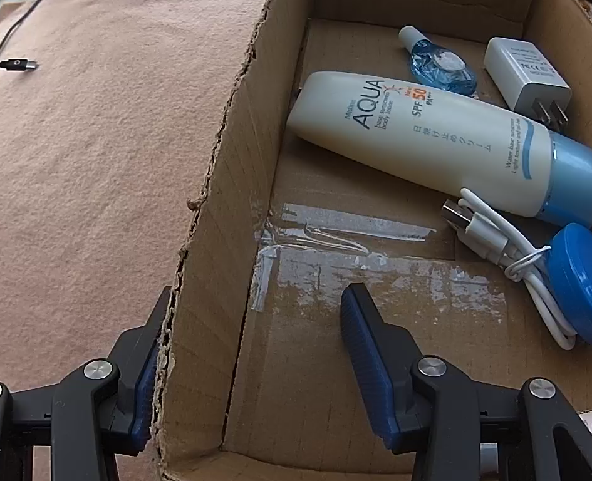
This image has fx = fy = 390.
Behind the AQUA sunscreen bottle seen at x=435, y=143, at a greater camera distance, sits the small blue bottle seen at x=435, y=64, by 3.3 centimetres.
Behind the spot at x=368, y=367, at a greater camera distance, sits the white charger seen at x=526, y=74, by 6.1 centimetres.
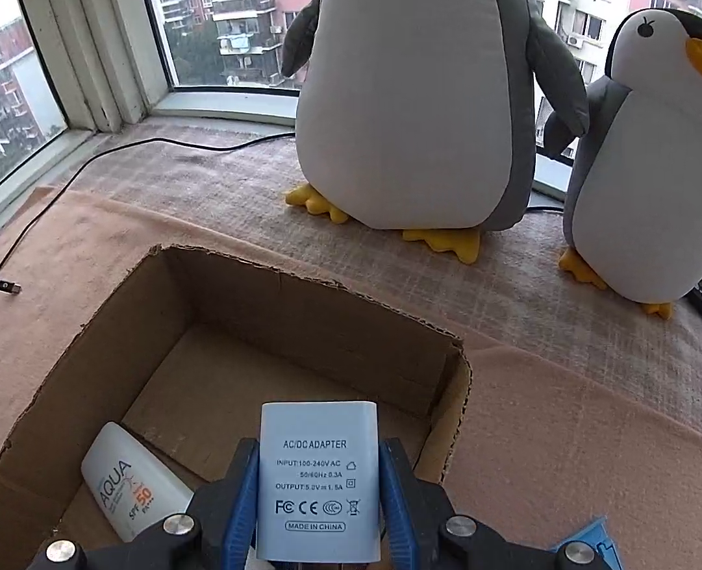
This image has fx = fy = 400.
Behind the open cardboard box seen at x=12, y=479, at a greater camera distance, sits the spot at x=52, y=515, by 2.2 centimetres.
